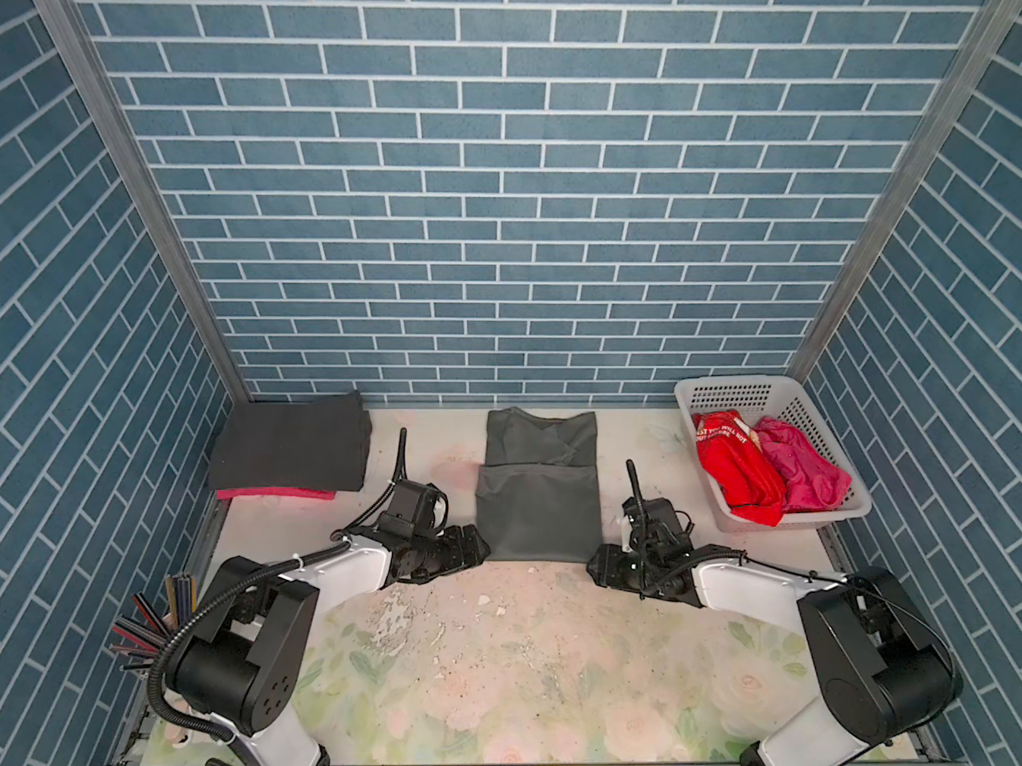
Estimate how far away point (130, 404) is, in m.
0.870
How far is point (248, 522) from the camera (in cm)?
105.7
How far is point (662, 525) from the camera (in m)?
0.753
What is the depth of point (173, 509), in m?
0.989
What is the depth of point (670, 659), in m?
0.885
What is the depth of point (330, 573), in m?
0.568
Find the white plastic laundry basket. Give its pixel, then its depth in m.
(695, 397), 1.164 m
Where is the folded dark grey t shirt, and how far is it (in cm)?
(327, 433), 112.8 cm
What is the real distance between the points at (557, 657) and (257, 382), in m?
0.855
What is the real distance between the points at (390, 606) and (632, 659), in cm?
40.3
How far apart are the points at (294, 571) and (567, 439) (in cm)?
73.5
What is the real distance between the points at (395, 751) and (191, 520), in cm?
58.1
